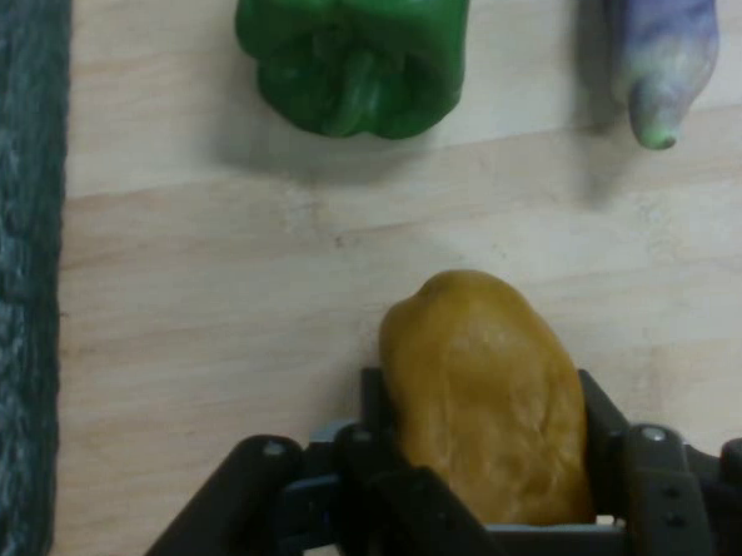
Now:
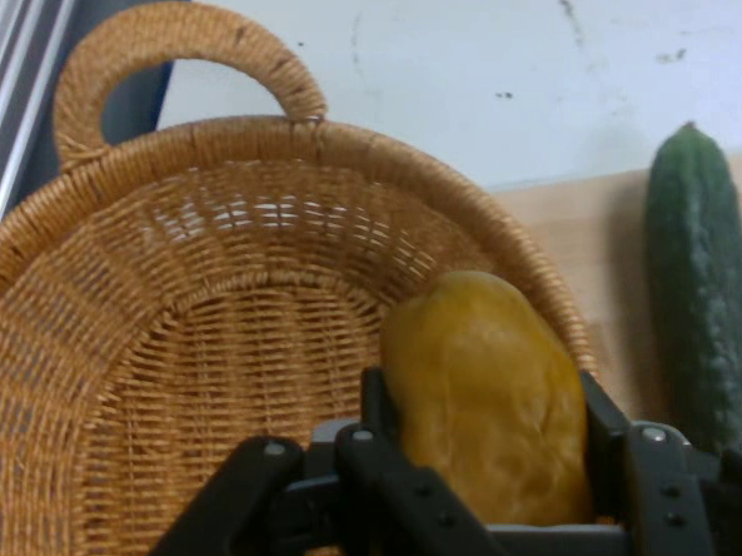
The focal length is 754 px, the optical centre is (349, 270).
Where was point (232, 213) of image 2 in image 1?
out of view
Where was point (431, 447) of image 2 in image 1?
moved
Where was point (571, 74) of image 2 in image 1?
out of view
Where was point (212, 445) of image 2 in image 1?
out of view
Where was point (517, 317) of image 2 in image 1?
moved
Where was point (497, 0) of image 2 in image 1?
out of view
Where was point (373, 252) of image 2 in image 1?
out of view
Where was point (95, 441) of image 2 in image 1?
out of view
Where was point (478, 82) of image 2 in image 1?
out of view
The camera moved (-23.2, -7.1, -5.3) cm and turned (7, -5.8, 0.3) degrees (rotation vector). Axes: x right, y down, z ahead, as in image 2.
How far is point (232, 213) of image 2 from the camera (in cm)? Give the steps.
Match in image 1: out of view, so can't triangulate
Depth by eye ≈ 35.0 cm
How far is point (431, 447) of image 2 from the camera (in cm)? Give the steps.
Match in image 1: it moved, so can't triangulate
Depth by eye ≈ 14.8 cm
